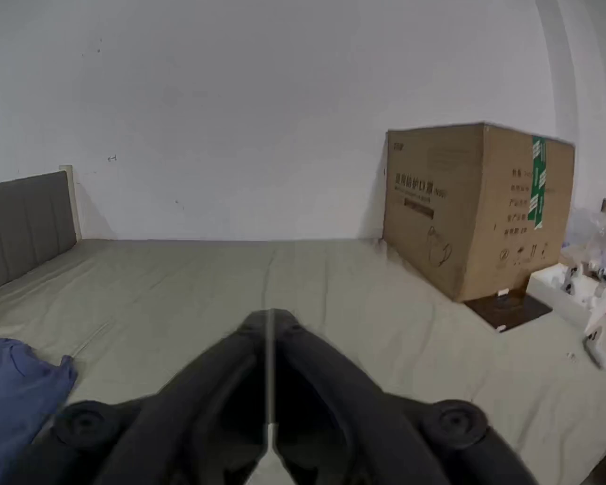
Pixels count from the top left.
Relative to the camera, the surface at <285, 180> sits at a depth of 1.11 meters.
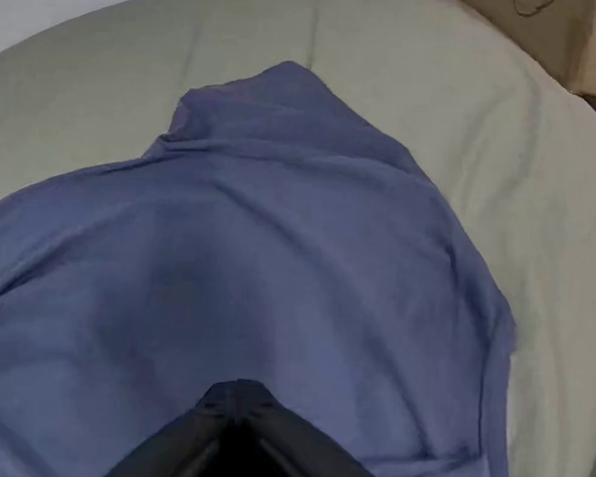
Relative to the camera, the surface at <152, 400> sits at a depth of 0.18 meters.
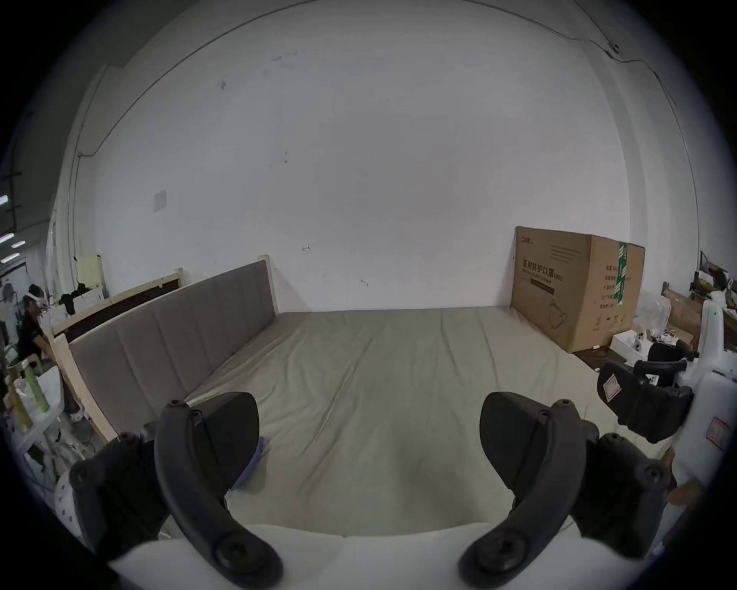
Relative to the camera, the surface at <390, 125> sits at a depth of 0.97 meters.
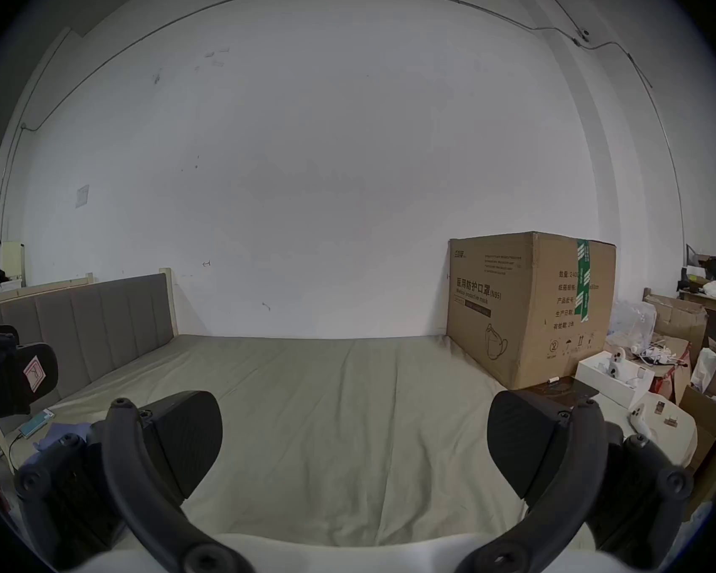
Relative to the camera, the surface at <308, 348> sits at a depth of 1.05 meters.
